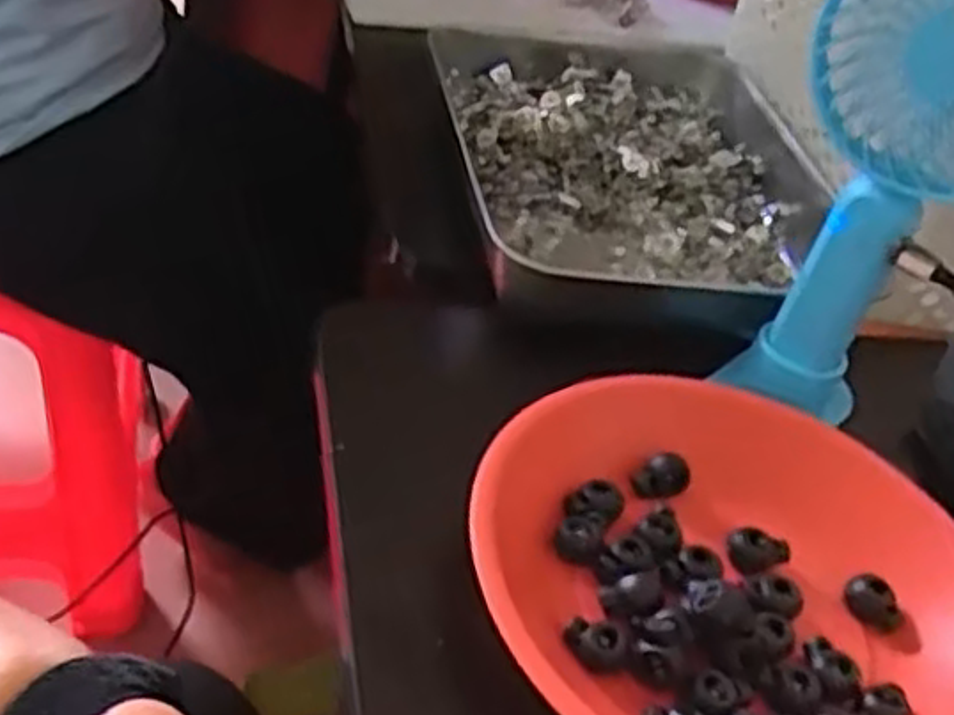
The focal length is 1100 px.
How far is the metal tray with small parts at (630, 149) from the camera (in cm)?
63.2
